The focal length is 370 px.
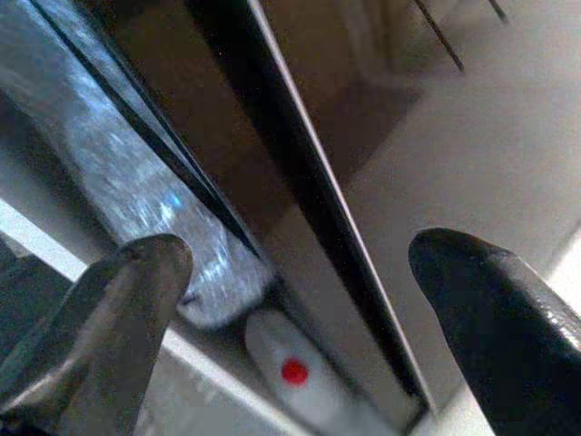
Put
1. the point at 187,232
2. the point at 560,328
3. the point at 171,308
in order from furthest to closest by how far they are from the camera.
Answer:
the point at 187,232 > the point at 171,308 > the point at 560,328

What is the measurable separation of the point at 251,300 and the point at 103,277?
0.268 m

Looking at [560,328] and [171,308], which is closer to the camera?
[560,328]

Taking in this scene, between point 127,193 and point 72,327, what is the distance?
253mm

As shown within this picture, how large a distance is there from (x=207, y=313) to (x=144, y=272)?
27.7cm

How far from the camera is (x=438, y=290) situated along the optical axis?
3.56 inches

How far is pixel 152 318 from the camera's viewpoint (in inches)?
3.08

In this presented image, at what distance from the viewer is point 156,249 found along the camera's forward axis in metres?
0.087

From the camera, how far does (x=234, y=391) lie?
1.535 feet

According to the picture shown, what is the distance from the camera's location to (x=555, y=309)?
6.2 cm

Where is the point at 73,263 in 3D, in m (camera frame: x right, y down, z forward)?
(-0.183, 0.043, 0.309)

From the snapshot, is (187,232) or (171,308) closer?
(171,308)

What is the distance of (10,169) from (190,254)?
0.278 meters

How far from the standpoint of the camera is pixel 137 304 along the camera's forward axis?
7.2 cm

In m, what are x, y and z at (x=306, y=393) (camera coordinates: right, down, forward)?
(0.025, 0.275, 0.557)

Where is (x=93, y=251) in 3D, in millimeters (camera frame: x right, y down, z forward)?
(-178, 35, 332)

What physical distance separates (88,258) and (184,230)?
9.7 cm

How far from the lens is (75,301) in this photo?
0.065 meters

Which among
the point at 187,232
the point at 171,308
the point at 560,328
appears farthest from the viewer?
the point at 187,232

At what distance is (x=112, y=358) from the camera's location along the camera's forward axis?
63 millimetres

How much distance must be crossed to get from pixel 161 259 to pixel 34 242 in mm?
268

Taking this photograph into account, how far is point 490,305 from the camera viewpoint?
71 mm
